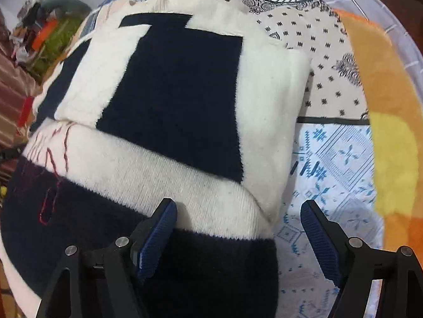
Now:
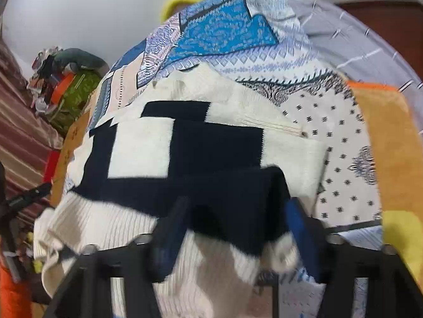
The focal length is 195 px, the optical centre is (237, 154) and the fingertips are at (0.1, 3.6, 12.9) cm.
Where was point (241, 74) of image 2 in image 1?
out of view
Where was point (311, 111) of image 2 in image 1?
[296, 19]
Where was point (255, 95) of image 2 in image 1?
[241, 8]
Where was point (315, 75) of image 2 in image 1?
out of view
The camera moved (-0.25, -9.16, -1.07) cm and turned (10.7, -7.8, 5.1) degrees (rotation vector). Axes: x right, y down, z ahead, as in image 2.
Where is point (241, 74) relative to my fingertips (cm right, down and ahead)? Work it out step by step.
Same point in image 1: out of view, so can't triangulate
Depth by eye: about 29.1 cm
Right of the camera: about 0.6 cm
Down from the camera: about -12.7 cm
From the fingertips = (right, down, depth) - fingertips = (0.6, -12.7, 29.1) - (0.1, 3.6, 12.9) = (0.5, -16.3, 16.2) cm
Would closing now pinch that exact spot? no
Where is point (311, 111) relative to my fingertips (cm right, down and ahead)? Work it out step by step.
Same point in image 1: (296, 19)
Lens distortion: too large to triangulate
Depth by eye: about 23.5 cm
Right of the camera: about 9.5 cm
Down from the camera: about -5.6 cm
From the fingertips = (right, down, depth) - fingertips = (9.5, -5.6, 23.5) - (0.1, 3.6, 12.9) = (9.4, -9.2, 10.6) cm
Would closing now pinch that exact spot? no
